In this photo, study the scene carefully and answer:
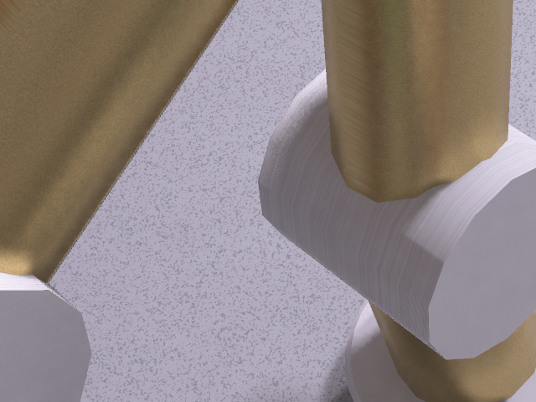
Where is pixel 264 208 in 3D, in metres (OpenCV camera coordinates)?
(-0.002, 0.003, 0.735)

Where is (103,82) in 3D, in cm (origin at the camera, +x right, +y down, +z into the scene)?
(-5.5, -3.9, 52.7)

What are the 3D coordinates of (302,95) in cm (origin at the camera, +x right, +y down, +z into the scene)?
(1.6, -4.8, 71.1)

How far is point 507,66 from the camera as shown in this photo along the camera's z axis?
64.6cm

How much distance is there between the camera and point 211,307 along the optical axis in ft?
3.035

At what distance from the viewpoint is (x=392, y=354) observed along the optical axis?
80.3 centimetres

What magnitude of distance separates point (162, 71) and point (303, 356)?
38.1 cm

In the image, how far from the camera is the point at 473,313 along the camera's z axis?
69.2 centimetres

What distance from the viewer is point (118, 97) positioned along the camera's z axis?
0.533m

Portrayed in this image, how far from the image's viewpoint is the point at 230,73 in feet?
3.371

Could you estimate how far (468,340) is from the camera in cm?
70.1

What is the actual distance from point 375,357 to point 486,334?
134mm

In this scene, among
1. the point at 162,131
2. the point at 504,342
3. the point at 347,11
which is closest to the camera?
the point at 347,11

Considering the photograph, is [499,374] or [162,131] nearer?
[499,374]

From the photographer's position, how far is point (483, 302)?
2.273ft

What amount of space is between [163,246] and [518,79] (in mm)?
238

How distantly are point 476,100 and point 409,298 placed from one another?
0.091 meters

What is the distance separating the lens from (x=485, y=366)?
0.771m

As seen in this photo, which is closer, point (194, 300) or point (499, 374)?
point (499, 374)

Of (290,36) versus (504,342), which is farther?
(290,36)

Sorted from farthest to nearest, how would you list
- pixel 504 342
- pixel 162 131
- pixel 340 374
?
pixel 162 131
pixel 340 374
pixel 504 342

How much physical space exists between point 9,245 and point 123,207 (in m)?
0.440

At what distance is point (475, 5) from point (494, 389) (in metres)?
0.255
